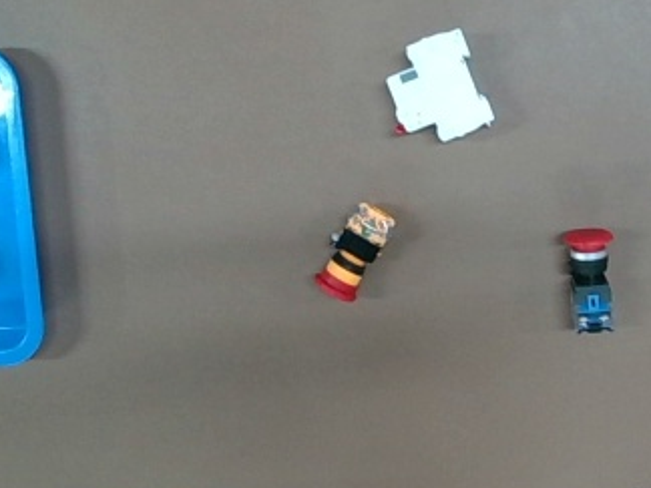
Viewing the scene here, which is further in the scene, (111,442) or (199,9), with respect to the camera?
(111,442)

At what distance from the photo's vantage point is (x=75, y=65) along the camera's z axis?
67.5 centimetres

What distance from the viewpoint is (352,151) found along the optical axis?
0.635 m

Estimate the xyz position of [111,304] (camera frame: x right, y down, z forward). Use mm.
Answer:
(-180, 51, 706)

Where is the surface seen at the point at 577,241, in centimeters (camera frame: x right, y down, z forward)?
(19.4, -0.1, 57.9)

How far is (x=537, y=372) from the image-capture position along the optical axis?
63.4cm

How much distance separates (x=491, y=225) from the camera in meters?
0.621

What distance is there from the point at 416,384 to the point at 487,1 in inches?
12.60

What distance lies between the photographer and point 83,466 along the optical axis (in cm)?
74.1

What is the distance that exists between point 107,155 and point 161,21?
0.121 metres

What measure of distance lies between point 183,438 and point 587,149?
1.405ft

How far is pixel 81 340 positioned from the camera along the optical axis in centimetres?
71.9

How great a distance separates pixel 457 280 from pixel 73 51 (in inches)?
14.43

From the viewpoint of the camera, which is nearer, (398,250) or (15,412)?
(398,250)

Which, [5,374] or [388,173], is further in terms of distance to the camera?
[5,374]

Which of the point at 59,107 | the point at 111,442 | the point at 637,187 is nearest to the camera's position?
the point at 637,187

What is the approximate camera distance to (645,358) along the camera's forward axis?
611 mm

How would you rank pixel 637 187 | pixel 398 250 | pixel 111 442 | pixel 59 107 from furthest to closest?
pixel 111 442
pixel 59 107
pixel 398 250
pixel 637 187

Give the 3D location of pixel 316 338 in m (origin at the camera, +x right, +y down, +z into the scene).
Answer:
(-0.006, 0.080, 0.671)

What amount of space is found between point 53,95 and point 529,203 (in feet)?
1.323

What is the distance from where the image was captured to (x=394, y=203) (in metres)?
0.636

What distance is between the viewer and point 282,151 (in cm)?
64.9

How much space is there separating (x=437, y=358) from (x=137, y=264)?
26.6cm
